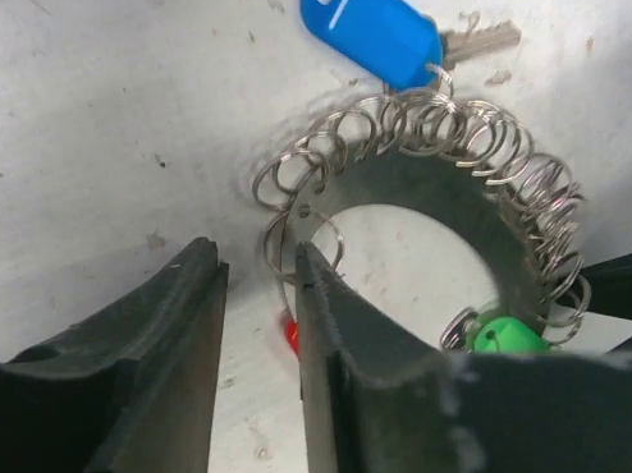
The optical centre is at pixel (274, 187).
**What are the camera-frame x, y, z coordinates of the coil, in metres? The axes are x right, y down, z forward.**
0.048, -0.020, 0.173

